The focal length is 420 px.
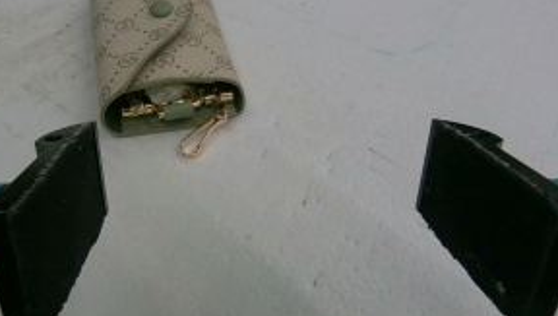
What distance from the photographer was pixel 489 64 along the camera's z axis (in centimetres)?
24.6

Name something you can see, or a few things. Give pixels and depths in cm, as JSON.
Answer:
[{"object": "beige key pouch", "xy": [155, 43], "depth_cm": 17.0}, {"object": "white mat", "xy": [320, 256], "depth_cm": 15.7}]

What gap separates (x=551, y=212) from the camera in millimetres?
78

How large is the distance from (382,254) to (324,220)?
0.025m

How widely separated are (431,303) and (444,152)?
73mm

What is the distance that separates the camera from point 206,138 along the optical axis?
178 millimetres

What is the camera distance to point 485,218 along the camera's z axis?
0.093m

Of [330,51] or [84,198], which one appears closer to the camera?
[84,198]

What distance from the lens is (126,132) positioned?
0.173m

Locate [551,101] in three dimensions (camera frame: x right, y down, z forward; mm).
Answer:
(138, -29, 234)

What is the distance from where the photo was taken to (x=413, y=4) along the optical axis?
274mm

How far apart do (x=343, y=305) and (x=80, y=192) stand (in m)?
0.098

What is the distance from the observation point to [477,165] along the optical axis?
9.5 cm

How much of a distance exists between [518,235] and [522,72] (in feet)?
0.632

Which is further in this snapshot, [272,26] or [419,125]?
[272,26]

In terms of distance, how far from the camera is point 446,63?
0.792 ft

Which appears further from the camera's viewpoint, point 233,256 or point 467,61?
point 467,61

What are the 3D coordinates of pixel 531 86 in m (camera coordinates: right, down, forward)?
(0.132, -0.038, 0.240)
